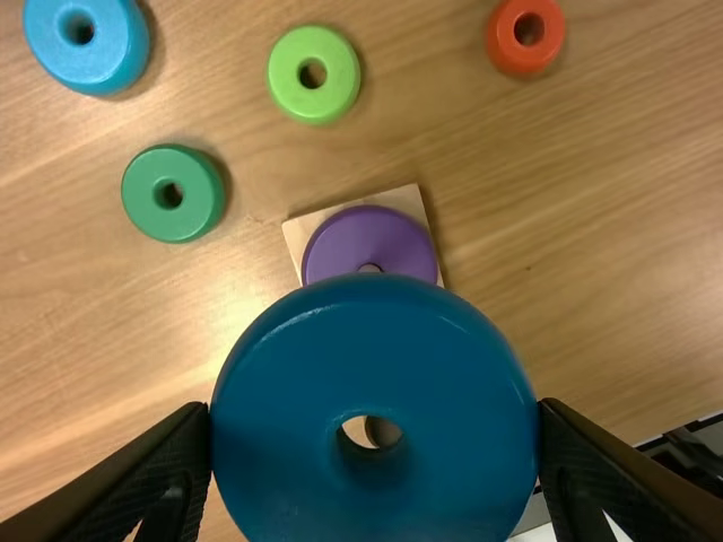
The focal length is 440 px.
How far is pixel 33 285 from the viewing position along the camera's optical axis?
28.1 centimetres

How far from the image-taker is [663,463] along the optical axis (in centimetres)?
34.3

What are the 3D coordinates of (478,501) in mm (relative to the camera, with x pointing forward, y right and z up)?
(89, 23, -47)

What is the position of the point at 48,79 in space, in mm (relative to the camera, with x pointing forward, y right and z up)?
(255, -185, 111)

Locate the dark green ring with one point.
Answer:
[154,209]

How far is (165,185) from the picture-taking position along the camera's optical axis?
26.0cm

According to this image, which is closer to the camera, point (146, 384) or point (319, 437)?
point (319, 437)

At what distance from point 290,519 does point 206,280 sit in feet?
0.705

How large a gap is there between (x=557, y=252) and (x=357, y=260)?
136 mm

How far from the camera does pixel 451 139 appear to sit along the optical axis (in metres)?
0.271

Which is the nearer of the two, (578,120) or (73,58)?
(73,58)

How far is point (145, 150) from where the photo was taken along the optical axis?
9.82 inches

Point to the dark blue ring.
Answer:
(374, 339)

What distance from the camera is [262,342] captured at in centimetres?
8.4

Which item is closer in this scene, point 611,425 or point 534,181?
point 534,181

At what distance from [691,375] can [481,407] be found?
0.310 metres

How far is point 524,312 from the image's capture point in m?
0.295

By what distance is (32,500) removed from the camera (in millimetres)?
313

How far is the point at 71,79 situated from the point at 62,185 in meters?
0.066
